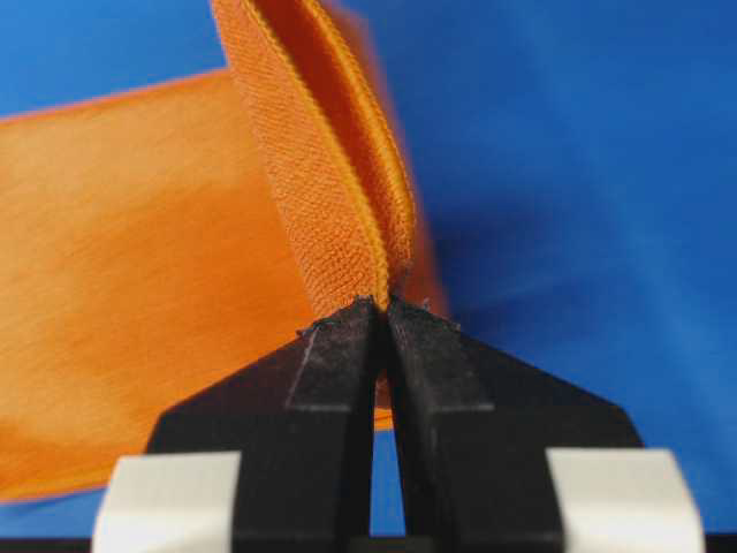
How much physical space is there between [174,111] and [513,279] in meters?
0.14

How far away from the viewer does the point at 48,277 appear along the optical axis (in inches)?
10.55

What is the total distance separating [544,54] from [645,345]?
0.12m

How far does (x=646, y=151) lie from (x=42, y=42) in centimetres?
24.6

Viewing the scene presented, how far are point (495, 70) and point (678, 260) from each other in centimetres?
10.2

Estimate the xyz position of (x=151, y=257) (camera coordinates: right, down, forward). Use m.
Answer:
(-0.076, -0.011, 0.269)

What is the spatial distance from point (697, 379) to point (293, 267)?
5.74 inches

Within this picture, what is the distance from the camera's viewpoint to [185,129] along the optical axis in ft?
0.93

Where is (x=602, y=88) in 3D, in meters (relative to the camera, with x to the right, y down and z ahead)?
(0.094, -0.078, 0.294)

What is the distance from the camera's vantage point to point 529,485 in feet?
0.24

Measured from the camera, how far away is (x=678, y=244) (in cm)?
27.4

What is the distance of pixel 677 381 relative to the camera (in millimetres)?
259

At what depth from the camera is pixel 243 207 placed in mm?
273

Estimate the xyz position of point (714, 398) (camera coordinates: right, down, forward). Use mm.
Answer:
(120, 38, 256)

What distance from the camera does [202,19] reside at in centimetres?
30.8

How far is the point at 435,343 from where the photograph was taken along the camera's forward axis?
0.11 m

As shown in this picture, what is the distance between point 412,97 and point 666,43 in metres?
0.10

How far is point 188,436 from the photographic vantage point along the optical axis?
0.08 meters
